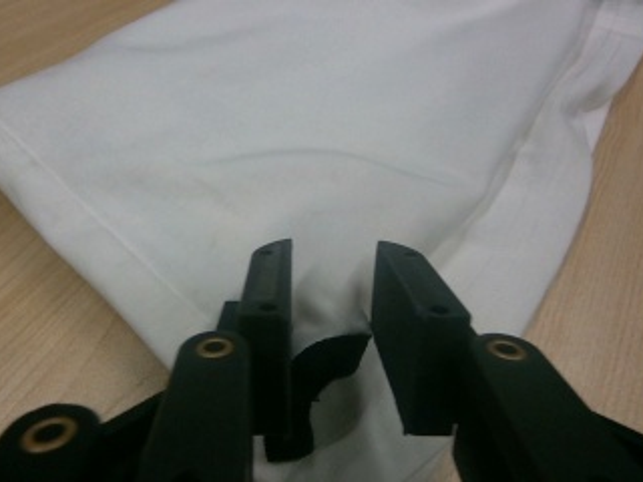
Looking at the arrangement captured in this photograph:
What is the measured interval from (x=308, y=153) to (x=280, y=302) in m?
0.092

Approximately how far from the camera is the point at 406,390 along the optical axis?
0.253ft

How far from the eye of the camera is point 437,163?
6.34 inches

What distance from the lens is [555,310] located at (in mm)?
138

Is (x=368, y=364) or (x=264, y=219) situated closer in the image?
(x=368, y=364)

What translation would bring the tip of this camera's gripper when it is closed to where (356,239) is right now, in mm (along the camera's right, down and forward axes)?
(8, -7, 14)

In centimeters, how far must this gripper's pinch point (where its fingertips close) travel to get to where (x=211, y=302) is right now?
3.1

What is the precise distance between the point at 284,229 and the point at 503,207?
7.8cm

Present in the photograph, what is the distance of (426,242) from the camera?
13.2cm

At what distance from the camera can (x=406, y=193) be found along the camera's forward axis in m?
0.145

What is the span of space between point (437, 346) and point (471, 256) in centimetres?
7.0

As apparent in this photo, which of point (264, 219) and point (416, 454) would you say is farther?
point (264, 219)

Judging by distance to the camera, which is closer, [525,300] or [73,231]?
[73,231]

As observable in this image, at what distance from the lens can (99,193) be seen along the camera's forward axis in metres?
0.128

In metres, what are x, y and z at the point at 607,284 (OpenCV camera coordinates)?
(0.091, 0.014, 0.145)

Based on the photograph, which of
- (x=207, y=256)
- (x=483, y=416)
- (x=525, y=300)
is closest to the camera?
(x=483, y=416)

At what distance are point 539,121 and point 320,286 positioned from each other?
13.1 centimetres

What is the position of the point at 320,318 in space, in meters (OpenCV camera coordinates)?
(0.000, 0.019, 0.106)

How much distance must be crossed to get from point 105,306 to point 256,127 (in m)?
0.085

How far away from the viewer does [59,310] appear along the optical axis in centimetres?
12.3

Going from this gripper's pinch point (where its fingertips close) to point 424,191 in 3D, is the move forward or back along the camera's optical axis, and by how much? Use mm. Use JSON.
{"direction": "forward", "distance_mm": 35}

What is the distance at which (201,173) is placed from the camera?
0.460 ft

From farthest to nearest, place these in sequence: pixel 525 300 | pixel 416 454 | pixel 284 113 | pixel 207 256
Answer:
pixel 284 113 > pixel 525 300 > pixel 207 256 > pixel 416 454

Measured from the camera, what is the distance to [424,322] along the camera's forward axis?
0.071 metres

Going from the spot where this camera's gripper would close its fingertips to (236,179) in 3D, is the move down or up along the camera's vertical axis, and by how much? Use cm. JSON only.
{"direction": "up", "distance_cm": 2.7}

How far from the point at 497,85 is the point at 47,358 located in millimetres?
195

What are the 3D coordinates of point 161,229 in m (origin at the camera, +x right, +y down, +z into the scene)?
(-0.045, -0.003, 0.120)
